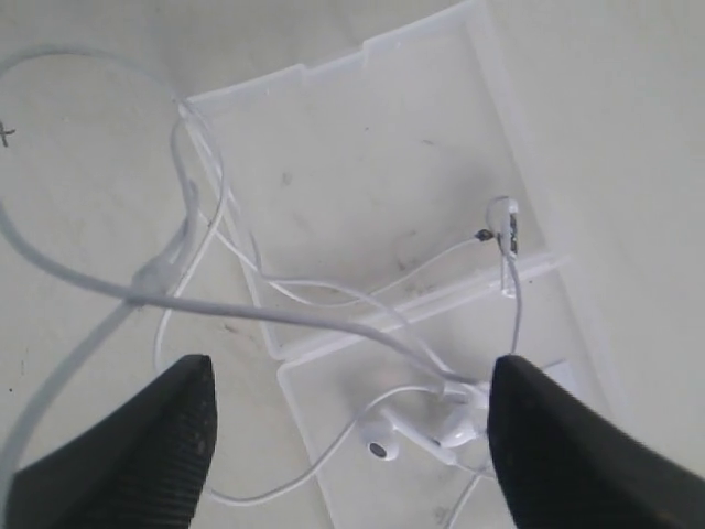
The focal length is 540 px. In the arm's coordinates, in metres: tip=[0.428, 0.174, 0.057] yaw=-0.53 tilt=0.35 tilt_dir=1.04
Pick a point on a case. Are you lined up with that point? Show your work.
Case: at (375, 144)
Where the gripper would land: (350, 331)
Gap right in the image ≈ 0.008 m
Gap up in the image ≈ 0.071 m
Image right, in the arm's axes = (cos(yaw), sin(yaw)) = (cos(-0.53), sin(-0.53)) = (0.863, -0.506)
Image up, in the arm's axes = (-sin(yaw), cos(yaw)) = (0.506, 0.863)
Move = gap right × image right + gap up × image up = 0.008 × (0.863, -0.506) + 0.071 × (0.506, 0.863) = (0.043, 0.057) m
New position = tip + move = (0.428, 0.174) + (0.043, 0.057) = (0.471, 0.231) m
Length of the move = √(0.043² + 0.057²) = 0.071 m
Lined up (within 0.02 m)? 0.071 ≥ 0.02, so no
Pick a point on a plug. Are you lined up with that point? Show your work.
Plug: at (508, 220)
Where the gripper would land: (350, 331)
Gap right in the image ≈ 0.060 m
Gap up in the image ≈ 0.042 m
Image right, in the arm's axes = (cos(yaw), sin(yaw)) = (cos(-0.53), sin(-0.53)) = (0.863, -0.506)
Image up, in the arm's axes = (-sin(yaw), cos(yaw)) = (0.506, 0.863)
Move = gap right × image right + gap up × image up = 0.060 × (0.863, -0.506) + 0.042 × (0.506, 0.863) = (0.073, 0.006) m
New position = tip + move = (0.428, 0.174) + (0.073, 0.006) = (0.501, 0.180) m
Length of the move = √(0.073² + 0.006²) = 0.073 m
Lined up (within 0.02 m)? 0.073 ≥ 0.02, so no
